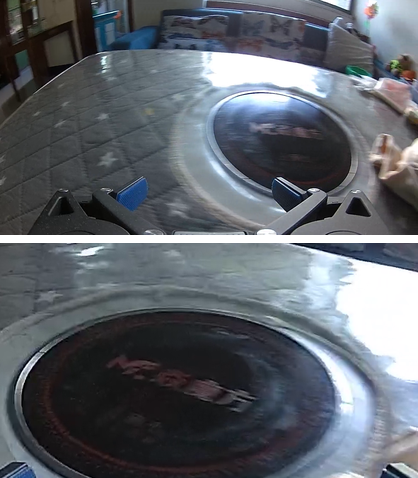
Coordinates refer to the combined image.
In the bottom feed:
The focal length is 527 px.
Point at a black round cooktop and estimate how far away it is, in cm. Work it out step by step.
Position in the image: (174, 397)
Endpoints: (20, 406), (337, 406)
Size in pixels = 337 − 20 = 317 px
True size ≈ 21.2 cm
Distance = focal length × true size / size in pixels = 527 × 21.2 / 317 = 35.2 cm
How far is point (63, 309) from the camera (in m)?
0.46
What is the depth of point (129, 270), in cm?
54.7
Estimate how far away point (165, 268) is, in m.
0.56
